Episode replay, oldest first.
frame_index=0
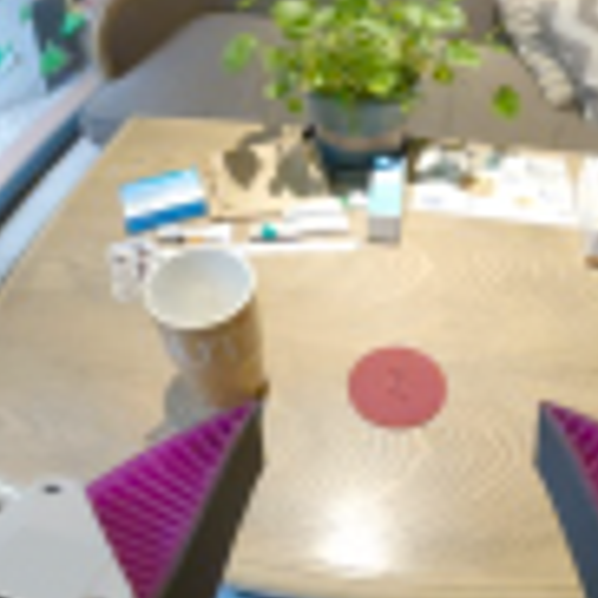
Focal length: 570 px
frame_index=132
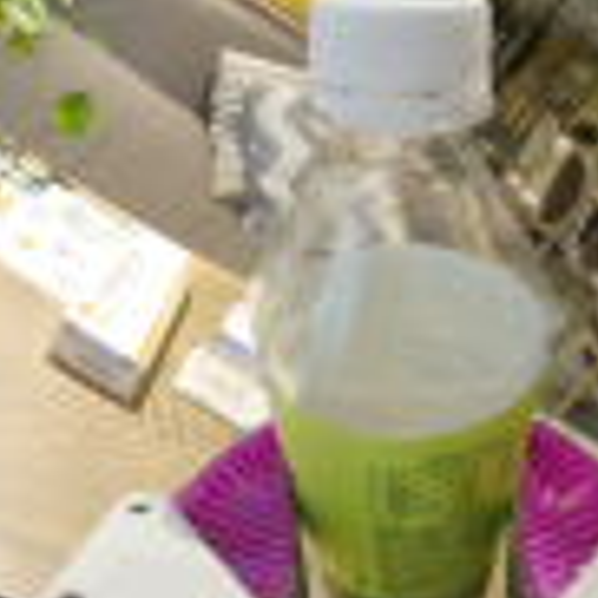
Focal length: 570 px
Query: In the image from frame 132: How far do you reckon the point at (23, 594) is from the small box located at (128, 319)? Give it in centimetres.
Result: 23.1
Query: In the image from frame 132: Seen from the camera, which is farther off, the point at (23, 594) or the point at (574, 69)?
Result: point at (574, 69)
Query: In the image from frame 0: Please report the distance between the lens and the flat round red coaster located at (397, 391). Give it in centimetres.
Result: 51.8
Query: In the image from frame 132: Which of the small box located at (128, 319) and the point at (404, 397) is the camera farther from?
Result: small box located at (128, 319)
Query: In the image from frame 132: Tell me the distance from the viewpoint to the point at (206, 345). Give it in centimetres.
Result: 53.7
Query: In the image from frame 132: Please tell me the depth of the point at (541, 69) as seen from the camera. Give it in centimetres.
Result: 526.4
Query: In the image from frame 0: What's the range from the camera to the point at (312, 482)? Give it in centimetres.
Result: 46.4
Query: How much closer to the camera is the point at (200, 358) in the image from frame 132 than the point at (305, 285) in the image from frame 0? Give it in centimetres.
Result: 9.6
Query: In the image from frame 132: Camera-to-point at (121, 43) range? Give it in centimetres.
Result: 135.5
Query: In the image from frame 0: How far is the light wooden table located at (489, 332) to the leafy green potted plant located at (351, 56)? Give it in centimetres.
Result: 33.9
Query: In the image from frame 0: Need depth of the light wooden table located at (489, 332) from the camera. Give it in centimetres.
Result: 55.5
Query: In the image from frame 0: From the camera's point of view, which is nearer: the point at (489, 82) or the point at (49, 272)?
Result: point at (49, 272)
